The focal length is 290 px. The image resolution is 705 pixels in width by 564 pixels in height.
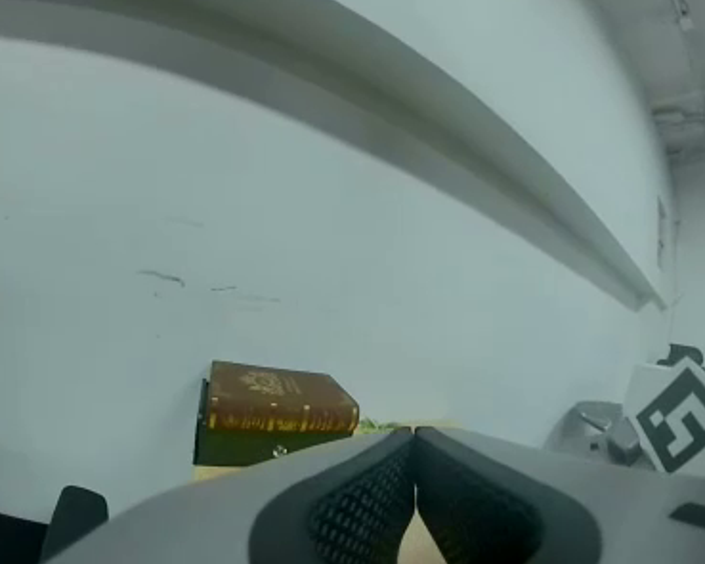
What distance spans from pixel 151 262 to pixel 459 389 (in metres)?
0.763

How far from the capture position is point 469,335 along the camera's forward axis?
740 millimetres

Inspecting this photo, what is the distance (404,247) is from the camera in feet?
2.098

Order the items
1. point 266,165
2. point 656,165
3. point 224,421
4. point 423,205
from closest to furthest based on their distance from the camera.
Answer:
point 224,421 < point 266,165 < point 423,205 < point 656,165

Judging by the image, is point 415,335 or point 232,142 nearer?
point 232,142

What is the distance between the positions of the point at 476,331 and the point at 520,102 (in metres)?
0.626

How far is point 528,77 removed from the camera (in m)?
0.598

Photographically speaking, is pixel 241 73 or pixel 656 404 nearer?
pixel 656 404

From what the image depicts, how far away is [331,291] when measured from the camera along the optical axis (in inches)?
22.54

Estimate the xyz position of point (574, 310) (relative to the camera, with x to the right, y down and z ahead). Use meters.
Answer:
(0.956, 0.121, 1.022)

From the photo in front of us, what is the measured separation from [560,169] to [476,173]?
253 millimetres

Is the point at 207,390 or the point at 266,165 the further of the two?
the point at 266,165

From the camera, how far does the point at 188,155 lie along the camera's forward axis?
0.448m

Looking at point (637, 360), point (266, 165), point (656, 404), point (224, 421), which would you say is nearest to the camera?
point (656, 404)

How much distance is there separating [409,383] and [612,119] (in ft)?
4.859

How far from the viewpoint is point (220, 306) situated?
1.606 ft

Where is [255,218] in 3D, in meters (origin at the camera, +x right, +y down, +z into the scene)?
(-0.174, -0.111, 0.507)

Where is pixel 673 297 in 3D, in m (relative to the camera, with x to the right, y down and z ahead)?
(2.941, 0.115, 1.686)

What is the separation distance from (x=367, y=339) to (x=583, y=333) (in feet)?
3.786

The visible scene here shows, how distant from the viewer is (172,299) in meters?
0.454

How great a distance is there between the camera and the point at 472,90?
502 mm

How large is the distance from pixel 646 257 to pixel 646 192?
421mm

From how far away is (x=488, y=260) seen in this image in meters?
0.760
